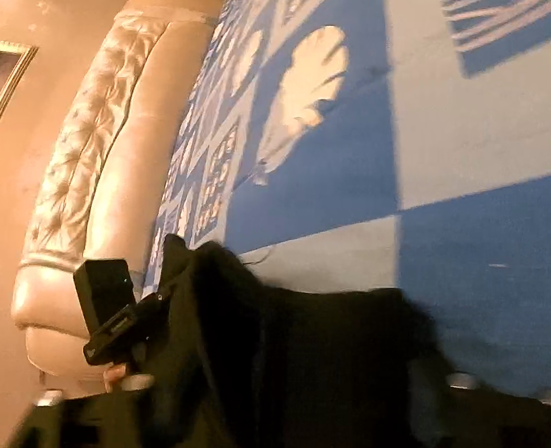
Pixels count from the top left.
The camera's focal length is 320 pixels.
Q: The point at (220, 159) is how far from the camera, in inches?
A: 18.2 inches
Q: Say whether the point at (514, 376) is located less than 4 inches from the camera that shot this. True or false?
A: true
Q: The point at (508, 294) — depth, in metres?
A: 0.073 metres
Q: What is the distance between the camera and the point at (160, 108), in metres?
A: 1.224 metres
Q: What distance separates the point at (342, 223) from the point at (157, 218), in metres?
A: 1.108 metres
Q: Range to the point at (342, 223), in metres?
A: 0.157 metres
